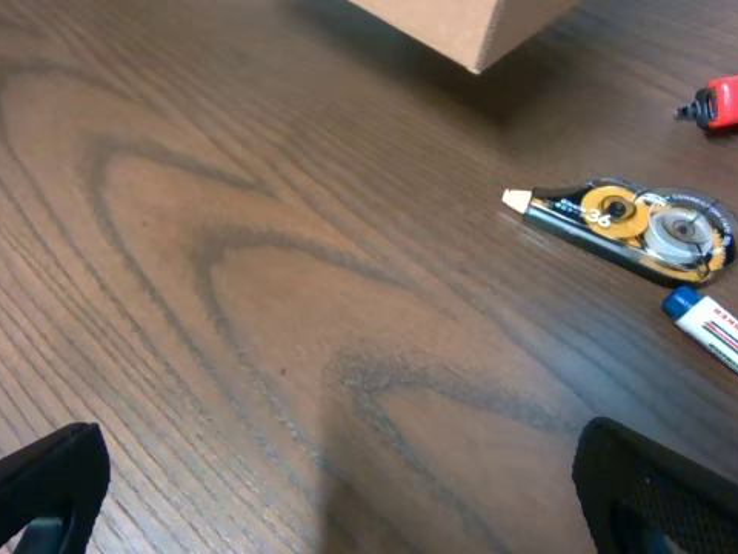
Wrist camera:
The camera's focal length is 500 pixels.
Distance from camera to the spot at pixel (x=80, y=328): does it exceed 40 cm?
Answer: No.
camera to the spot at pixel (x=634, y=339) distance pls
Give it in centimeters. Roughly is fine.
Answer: 21 cm from the camera.
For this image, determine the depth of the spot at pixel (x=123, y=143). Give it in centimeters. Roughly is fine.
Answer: Estimated at 27 cm.
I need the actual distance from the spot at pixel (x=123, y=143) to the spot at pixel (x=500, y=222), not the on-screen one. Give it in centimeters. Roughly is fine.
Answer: ~20 cm
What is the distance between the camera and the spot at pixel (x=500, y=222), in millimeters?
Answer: It's about 240 mm away.
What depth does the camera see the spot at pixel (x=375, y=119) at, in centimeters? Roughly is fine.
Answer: The camera is 28 cm from the spot at pixel (x=375, y=119).
